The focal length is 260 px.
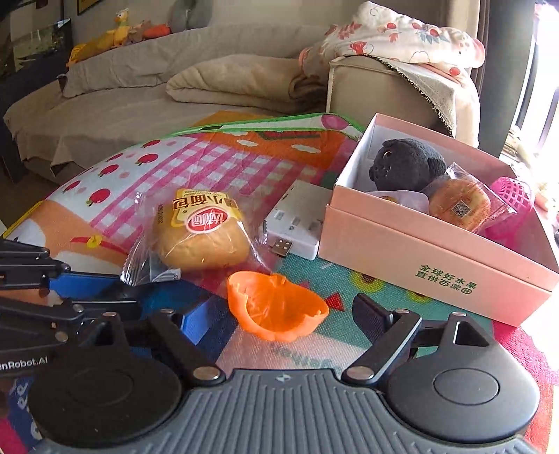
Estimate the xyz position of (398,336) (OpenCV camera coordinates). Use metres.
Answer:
(0.035, 0.031, 0.070)

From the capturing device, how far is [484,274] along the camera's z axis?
13.9cm

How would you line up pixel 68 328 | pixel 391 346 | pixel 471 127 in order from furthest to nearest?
pixel 471 127 > pixel 68 328 > pixel 391 346

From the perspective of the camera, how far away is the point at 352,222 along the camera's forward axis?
0.557 feet

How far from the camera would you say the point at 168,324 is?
7.8 centimetres

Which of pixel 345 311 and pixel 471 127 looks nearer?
pixel 345 311

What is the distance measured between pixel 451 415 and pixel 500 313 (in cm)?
17.8

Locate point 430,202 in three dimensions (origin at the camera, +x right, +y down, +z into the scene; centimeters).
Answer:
(12.8, -2.9, 20.0)

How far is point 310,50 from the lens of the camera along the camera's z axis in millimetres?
468

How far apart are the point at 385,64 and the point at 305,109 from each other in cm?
34.6

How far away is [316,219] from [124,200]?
0.662 feet

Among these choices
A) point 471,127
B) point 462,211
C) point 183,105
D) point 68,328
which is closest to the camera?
point 68,328

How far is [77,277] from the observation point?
13.1 centimetres

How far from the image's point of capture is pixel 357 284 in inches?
7.35

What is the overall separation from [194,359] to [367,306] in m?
0.077

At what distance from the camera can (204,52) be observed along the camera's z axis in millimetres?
943

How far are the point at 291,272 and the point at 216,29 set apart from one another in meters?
1.228

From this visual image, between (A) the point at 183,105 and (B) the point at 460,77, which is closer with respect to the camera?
(B) the point at 460,77

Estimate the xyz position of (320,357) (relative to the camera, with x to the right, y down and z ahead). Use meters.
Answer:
(0.023, 0.074, 0.146)

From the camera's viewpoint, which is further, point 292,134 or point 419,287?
point 292,134

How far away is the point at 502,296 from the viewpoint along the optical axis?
0.458ft

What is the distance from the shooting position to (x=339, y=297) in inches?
7.04

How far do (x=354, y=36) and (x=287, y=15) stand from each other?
84.4cm
